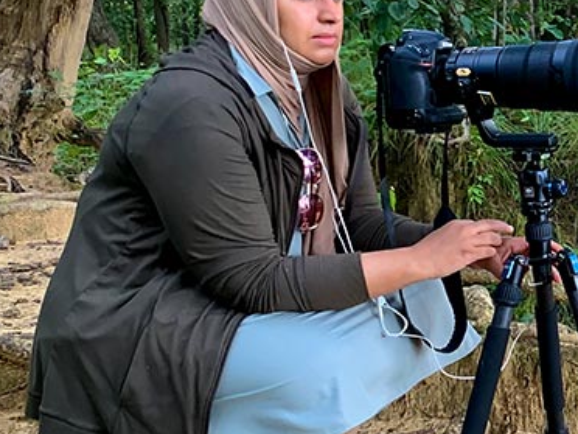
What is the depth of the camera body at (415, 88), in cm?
193.9
